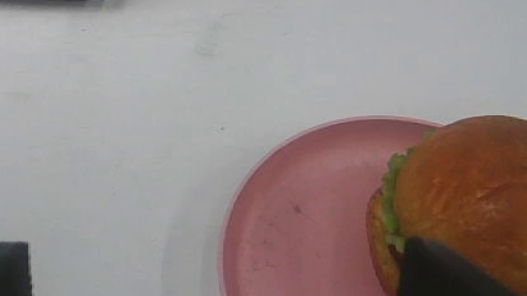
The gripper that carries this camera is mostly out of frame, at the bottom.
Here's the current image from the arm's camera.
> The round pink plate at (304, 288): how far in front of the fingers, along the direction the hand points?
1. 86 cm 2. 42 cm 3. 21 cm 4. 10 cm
3
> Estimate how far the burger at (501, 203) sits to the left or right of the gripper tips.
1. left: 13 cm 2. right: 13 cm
2
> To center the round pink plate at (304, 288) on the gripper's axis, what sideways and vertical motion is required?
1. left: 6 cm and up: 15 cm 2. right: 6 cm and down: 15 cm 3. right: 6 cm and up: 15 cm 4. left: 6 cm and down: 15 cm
2
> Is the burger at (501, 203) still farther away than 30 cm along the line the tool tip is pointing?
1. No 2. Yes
1
